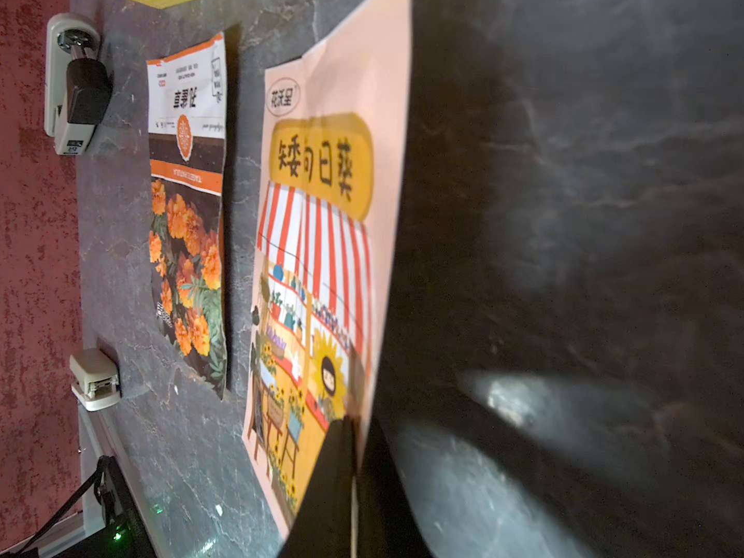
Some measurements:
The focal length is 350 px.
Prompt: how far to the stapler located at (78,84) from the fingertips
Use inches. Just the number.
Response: 13.7

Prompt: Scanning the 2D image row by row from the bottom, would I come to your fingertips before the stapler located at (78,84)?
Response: yes

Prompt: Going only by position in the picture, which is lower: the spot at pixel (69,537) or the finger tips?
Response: the spot at pixel (69,537)

